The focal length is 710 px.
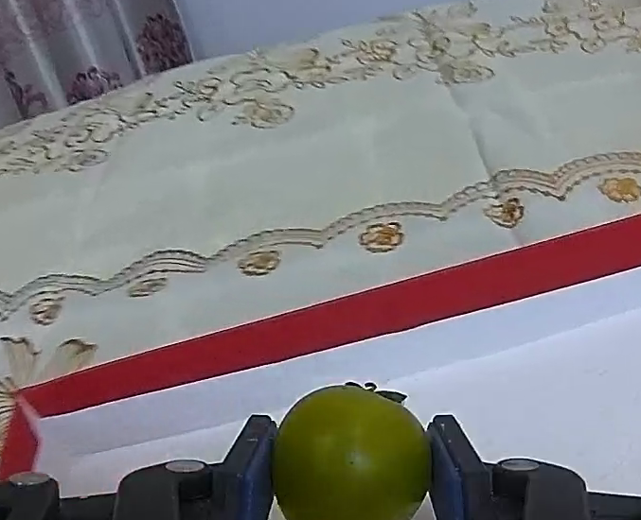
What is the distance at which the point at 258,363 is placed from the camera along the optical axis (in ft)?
0.719

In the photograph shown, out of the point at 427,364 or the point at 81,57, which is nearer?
the point at 427,364

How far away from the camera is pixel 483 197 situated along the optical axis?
29.7cm

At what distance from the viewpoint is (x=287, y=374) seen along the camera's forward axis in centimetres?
22.1

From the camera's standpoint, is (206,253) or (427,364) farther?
(206,253)

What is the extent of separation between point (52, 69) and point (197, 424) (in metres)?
0.986

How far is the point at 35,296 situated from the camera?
0.320 m

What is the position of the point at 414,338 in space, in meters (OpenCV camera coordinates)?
(0.029, 0.025, 0.218)

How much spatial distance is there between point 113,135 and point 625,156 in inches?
12.27

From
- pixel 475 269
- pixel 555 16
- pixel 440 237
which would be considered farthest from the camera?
pixel 555 16

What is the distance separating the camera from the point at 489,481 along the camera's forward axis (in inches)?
4.04

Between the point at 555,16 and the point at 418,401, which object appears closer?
the point at 418,401

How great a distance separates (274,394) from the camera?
0.224 metres

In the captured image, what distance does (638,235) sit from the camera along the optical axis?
0.684 ft

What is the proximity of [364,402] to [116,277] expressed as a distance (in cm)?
20.8

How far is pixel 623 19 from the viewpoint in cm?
41.1

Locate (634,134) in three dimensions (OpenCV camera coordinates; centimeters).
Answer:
(14.7, -5.9, 30.6)

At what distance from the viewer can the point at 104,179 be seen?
39.8 cm

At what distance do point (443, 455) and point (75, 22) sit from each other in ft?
3.657

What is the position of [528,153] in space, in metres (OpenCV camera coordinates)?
(0.095, -0.049, 0.314)

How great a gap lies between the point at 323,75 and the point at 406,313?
0.256m

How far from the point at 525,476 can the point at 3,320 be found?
0.282m

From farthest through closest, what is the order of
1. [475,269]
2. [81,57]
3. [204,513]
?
[81,57]
[475,269]
[204,513]
